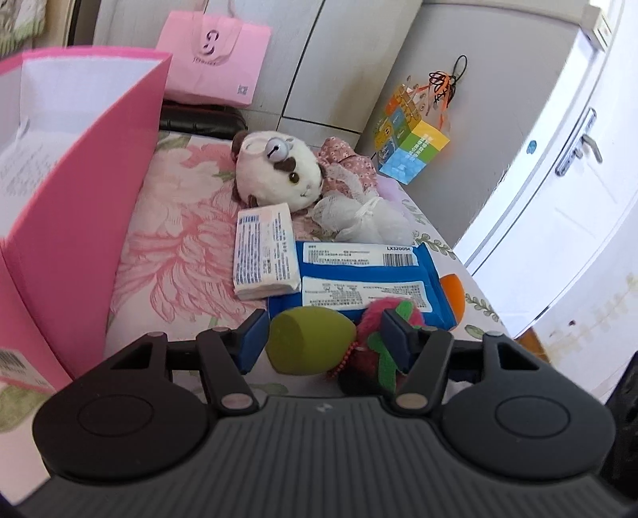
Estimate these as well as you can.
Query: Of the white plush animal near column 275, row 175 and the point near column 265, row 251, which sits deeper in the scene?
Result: the white plush animal
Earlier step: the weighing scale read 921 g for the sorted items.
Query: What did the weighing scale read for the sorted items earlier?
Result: The scale read 921 g.
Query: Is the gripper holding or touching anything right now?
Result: The olive-green object and the red and green item appear between its jaws, but it isn't clear whether the gripper is touching them.
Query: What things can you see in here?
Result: Plush toy, blue packet, white packet, olive-green object, pink bag, pink box, colourful bag, floral cloth, door, gripper
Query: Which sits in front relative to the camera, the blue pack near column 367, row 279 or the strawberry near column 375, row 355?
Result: the strawberry
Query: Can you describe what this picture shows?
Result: A black two-jawed gripper reaches over a floral-covered surface holding a plush toy, a blue packet, a white packet and other small items, with pink bags or boxes nearby and a white door to the right.
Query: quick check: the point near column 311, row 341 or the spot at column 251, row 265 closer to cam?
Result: the point near column 311, row 341
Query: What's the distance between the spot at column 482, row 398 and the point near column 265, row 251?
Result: roughly 15.9 cm
